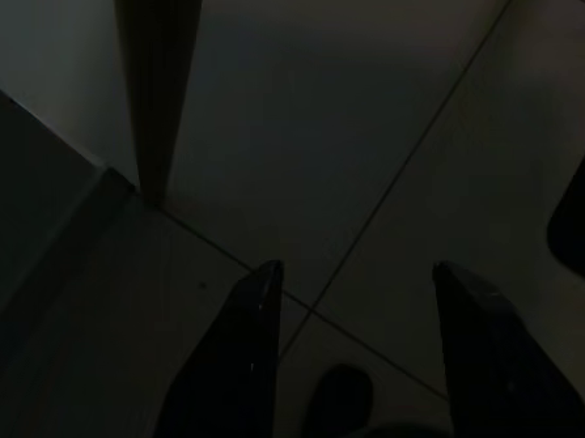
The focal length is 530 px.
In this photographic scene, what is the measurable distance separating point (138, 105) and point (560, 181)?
551 millimetres

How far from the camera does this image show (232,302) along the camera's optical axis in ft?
0.301

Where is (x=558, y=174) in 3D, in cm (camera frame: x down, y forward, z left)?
(-5.9, 67.6, -35.5)

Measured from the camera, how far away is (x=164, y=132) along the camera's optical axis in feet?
1.460

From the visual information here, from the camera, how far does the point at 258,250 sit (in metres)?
0.654

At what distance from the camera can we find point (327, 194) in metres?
0.667

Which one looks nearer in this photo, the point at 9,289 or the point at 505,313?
the point at 505,313

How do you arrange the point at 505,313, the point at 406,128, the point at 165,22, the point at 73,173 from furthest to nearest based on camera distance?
the point at 406,128 > the point at 73,173 > the point at 165,22 > the point at 505,313

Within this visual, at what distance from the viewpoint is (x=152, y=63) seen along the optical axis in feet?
1.084

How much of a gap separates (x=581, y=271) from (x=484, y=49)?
327mm

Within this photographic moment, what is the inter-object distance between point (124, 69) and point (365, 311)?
0.408 m

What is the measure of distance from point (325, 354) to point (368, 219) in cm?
17.7

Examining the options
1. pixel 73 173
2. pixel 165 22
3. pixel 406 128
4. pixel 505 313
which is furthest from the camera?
pixel 406 128

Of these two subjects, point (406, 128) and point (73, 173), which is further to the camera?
point (406, 128)

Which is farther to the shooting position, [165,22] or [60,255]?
[60,255]

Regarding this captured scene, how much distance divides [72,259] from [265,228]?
0.231 metres

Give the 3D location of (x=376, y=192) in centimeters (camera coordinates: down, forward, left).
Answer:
(-3.3, 66.8, -10.8)

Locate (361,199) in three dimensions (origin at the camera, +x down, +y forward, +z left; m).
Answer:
(-0.024, 0.666, -0.090)

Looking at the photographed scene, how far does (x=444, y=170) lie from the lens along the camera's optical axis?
67.5cm

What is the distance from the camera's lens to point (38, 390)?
62.5cm

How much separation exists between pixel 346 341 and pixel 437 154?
10.62 inches

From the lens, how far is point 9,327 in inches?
23.53

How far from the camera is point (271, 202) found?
664mm
